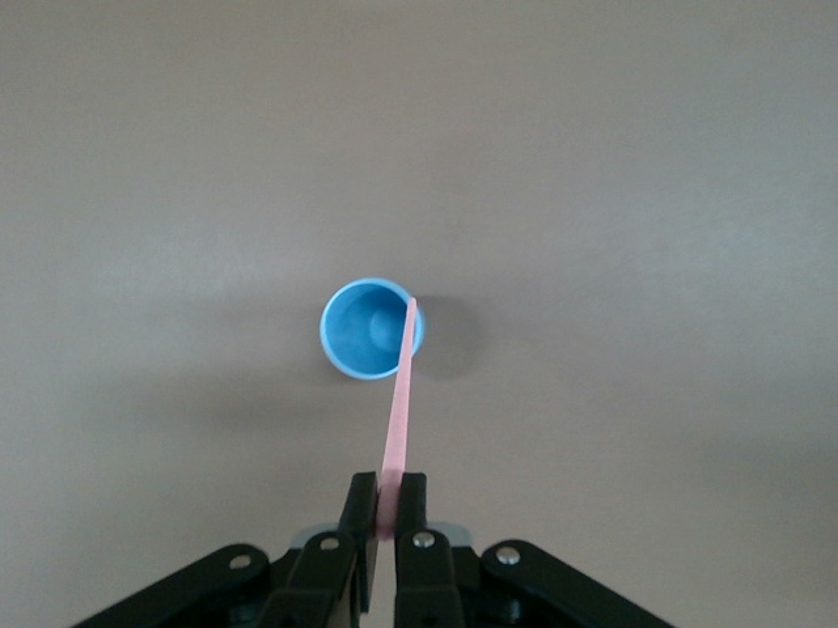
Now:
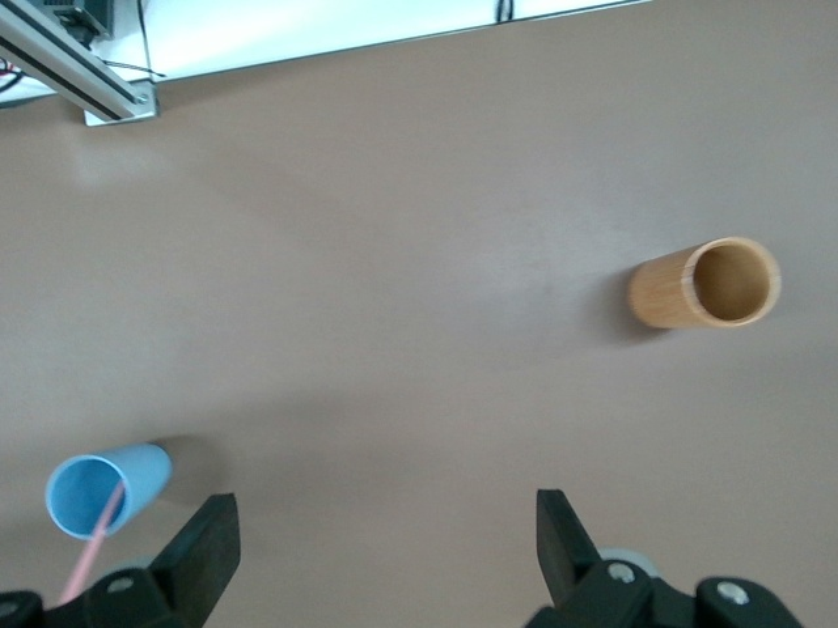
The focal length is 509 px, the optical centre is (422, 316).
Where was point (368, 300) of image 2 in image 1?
[692, 155]
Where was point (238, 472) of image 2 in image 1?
[503, 347]
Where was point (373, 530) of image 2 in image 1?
[662, 438]
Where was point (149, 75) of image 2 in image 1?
out of view
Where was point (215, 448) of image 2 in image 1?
[478, 314]
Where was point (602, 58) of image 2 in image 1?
out of view
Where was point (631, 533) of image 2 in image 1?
out of view
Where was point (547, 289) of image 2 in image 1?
out of view
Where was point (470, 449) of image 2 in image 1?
[804, 353]
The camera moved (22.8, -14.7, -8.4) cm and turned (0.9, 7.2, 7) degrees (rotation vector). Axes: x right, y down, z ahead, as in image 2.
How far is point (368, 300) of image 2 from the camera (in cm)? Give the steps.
Match in image 1: (692, 155)
Lens distortion: small
Corrected for the turn = (692, 155) rotated by (-0.9, -7.2, -7) degrees = (594, 146)
Parallax in x = 594 − 368 = 226 px
Pixels from centre = 594 − 422 = 172 px
Depth = (focal length × move right − pixels from centre × move ahead) ÷ parallax = (509 × 22.8 − 172 × (-8.4)) ÷ 226 = (11605.2 − (-1444.8)) ÷ 226 = 13050 ÷ 226 = 57.7 cm
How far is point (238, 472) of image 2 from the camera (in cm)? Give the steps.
Match in image 1: (503, 347)
Lens distortion: small
Corrected for the turn = (503, 347) rotated by (-0.9, -7.2, -7) degrees = (442, 348)
Parallax in x = 442 − 238 = 204 px
Pixels from centre = 442 − 422 = 20 px
Depth = (focal length × move right − pixels from centre × move ahead) ÷ parallax = (509 × 22.8 − 20 × (-8.4)) ÷ 204 = (11605.2 − (-168)) ÷ 204 = 11773.2 ÷ 204 = 57.7 cm
